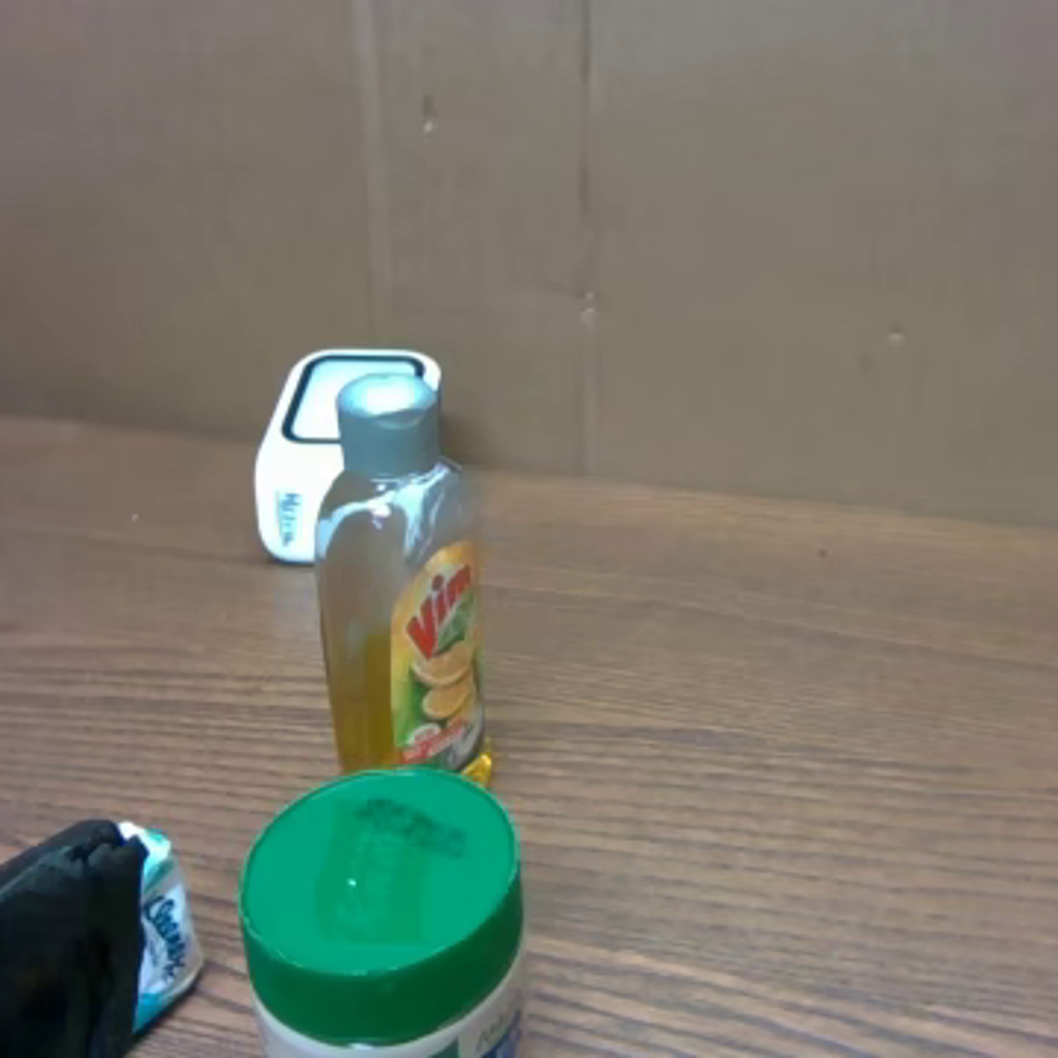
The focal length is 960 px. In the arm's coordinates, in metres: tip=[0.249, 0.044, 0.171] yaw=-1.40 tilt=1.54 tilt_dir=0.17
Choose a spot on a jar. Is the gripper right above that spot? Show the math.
Jar: at (377, 891)
Where the gripper would land: below the picture
Error right in the picture ≈ -0.057 m
Error up in the picture ≈ 0.085 m
Picture right, in the arm's axes = (cos(yaw), sin(yaw)) = (cos(-1.40), sin(-1.40)) = (0.170, -0.985)
Picture up, in the arm's axes = (-sin(yaw), cos(yaw)) = (0.985, 0.170)
Move = error right × picture right + error up × picture up = -0.057 × (0.170, -0.985) + 0.085 × (0.985, 0.170) = (0.074, 0.071) m
New position = tip + move = (0.249, 0.044) + (0.074, 0.071) = (0.323, 0.115) m
Length of the move = √(0.074² + 0.071²) = 0.103 m
Lined up (within 0.02 m)? 0.103 ≥ 0.02, so no
